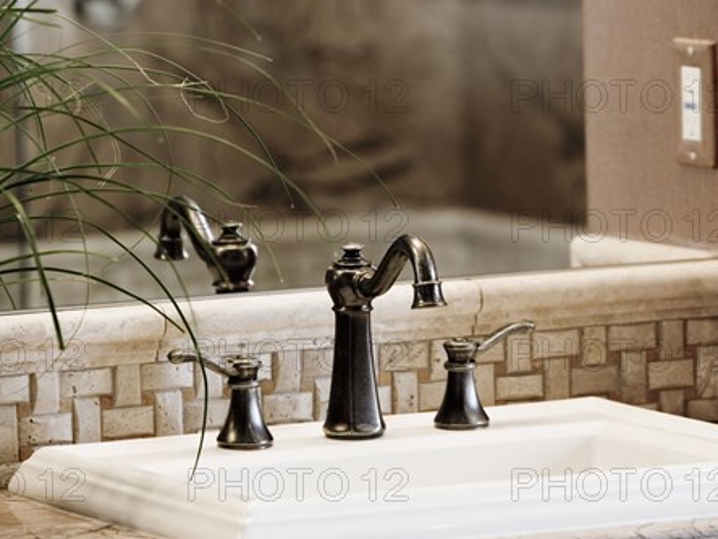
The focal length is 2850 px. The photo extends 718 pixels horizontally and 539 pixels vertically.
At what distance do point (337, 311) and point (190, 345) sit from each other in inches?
7.5

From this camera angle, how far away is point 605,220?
3679mm

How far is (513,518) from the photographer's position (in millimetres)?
2734

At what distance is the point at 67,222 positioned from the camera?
327 centimetres

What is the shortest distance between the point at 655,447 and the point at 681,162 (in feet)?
2.05

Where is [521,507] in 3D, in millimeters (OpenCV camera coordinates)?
(156, 229, 2741)

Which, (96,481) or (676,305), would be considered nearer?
(96,481)

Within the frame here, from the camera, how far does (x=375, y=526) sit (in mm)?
2669

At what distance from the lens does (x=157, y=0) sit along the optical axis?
3313 mm

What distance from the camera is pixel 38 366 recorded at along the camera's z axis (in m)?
3.22

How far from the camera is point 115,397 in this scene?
129 inches

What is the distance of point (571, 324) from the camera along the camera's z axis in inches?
142

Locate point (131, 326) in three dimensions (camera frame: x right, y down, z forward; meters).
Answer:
(-0.26, 0.06, 3.26)

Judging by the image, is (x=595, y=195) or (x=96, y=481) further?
(x=595, y=195)

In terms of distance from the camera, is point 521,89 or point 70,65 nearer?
point 70,65

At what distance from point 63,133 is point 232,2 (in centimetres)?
26

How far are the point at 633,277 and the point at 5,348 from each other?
34.2 inches

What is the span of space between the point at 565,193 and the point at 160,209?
0.59m

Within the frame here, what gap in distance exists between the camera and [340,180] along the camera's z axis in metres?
3.43

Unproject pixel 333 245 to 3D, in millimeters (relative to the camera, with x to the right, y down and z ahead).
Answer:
(-30, -29, 3413)

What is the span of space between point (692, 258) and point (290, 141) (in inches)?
24.9
